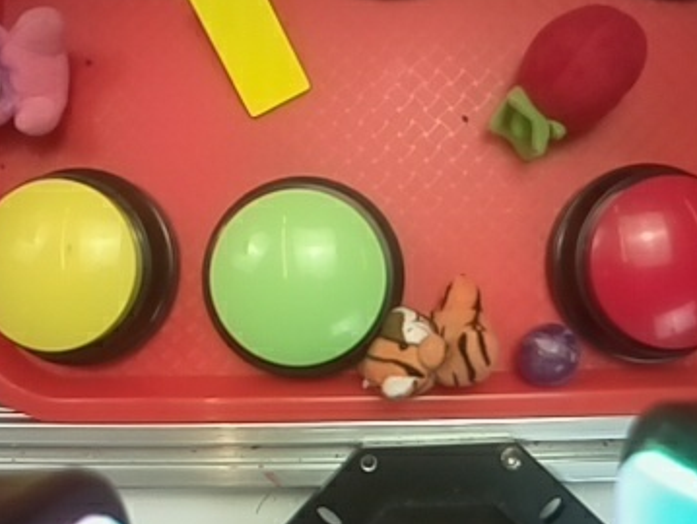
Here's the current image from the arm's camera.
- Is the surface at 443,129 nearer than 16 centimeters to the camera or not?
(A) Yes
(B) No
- B
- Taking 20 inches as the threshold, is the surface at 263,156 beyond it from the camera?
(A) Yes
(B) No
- B
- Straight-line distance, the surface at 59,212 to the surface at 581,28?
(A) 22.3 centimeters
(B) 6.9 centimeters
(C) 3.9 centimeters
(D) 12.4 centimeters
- A
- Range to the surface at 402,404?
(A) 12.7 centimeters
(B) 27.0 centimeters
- B
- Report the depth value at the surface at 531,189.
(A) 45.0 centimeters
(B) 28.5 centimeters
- B
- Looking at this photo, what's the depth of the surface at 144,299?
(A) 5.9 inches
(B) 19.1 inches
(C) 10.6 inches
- C
